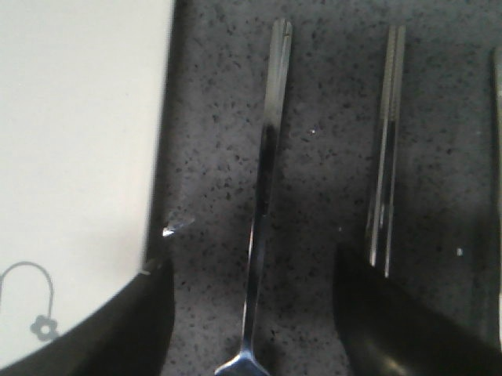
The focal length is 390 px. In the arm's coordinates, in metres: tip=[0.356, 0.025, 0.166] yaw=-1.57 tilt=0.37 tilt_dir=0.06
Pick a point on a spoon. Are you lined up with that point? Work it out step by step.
Spoon: at (245, 364)
Spot straight below the gripper: (260, 254)
Gap right in the picture ~ -0.008 m
Gap up in the picture ~ -0.046 m
Picture right, in the arm's axes = (cos(yaw), sin(yaw)) = (cos(-1.57), sin(-1.57)) = (0.001, -1.000)
Picture up, in the arm's axes = (-sin(yaw), cos(yaw)) = (1.000, 0.001)
Move = gap right * picture right + gap up * picture up = -0.008 * (0.001, -1.000) + (-0.046) * (1.000, 0.001) = (-0.046, 0.008) m
Target = tip + move = (0.356, 0.025) + (-0.046, 0.008) = (0.310, 0.033) m
Length of the move = sqrt((-0.046)**2 + 0.008**2) = 0.047 m
Lined up (within 0.02 m)? 0.047 >= 0.02, so no
